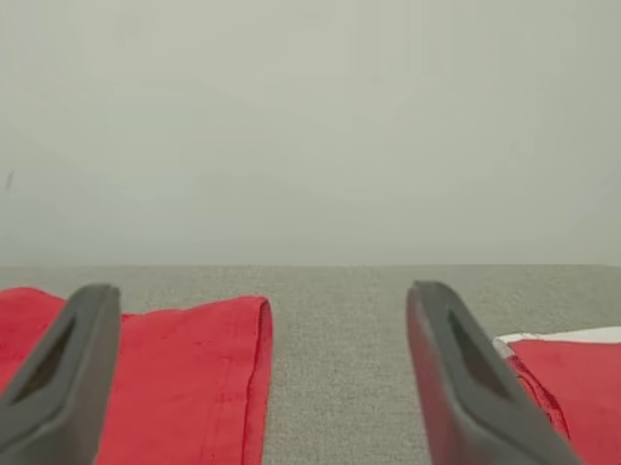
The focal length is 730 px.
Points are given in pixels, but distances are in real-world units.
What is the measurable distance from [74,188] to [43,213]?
3.8 centimetres

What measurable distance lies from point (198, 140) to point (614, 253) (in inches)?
15.22

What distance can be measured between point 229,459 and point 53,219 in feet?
1.297

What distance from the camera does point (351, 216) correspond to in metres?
0.641

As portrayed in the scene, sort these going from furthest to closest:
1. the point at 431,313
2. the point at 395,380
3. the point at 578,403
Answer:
the point at 395,380
the point at 578,403
the point at 431,313

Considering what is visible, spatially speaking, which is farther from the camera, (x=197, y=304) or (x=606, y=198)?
(x=606, y=198)

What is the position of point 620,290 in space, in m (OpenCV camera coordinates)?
(0.203, 0.038, 0.486)

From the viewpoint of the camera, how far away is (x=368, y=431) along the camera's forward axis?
0.329 metres

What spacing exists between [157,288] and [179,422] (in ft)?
0.463

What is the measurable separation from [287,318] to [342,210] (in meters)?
0.235

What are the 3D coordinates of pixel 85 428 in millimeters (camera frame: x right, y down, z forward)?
(-28, 24, 88)

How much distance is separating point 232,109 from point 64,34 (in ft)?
0.476

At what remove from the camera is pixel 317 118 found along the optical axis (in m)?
0.601

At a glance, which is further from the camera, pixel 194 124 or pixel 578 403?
pixel 194 124

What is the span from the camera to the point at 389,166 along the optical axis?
0.622 metres

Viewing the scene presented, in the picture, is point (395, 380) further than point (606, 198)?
No

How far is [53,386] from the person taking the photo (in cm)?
8.7

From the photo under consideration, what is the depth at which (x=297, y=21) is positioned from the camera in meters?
0.568

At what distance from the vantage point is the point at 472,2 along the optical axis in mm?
567

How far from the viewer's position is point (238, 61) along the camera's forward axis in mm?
579

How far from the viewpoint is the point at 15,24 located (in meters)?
0.560

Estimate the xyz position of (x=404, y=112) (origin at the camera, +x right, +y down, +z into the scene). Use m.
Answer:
(0.077, -0.099, 0.603)

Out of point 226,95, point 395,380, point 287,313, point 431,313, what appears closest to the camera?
point 431,313
